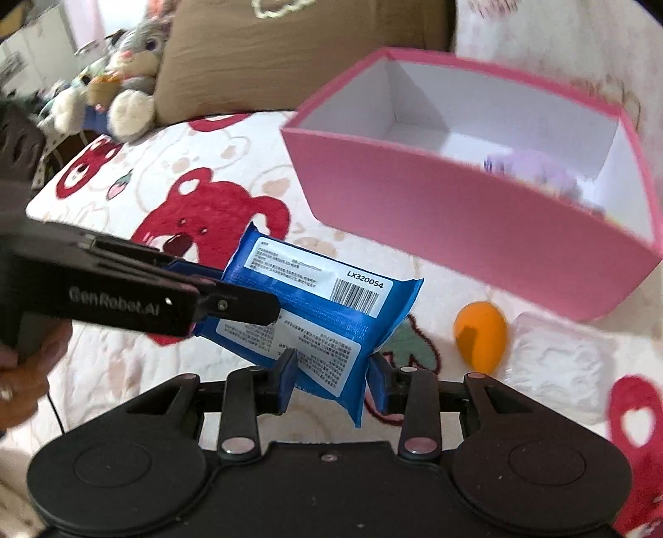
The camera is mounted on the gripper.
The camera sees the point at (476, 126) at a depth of 29.6 cm.
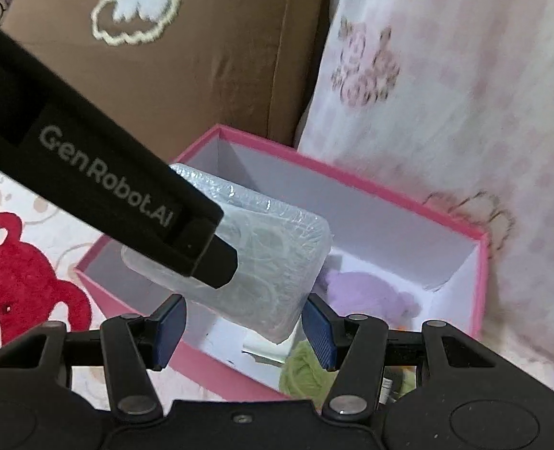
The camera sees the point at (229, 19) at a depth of 29.4 cm.
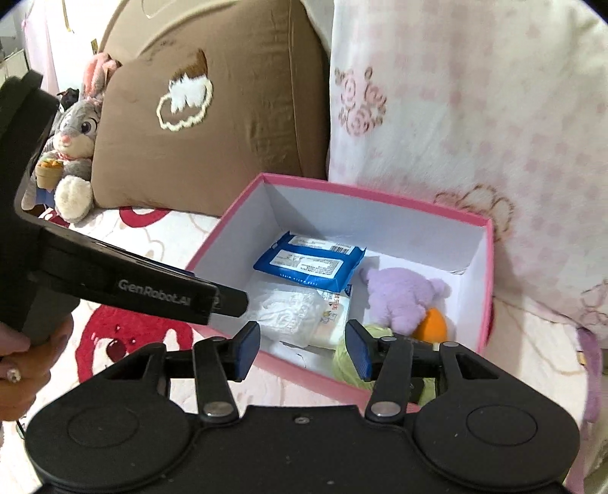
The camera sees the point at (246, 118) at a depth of 31.2 cm.
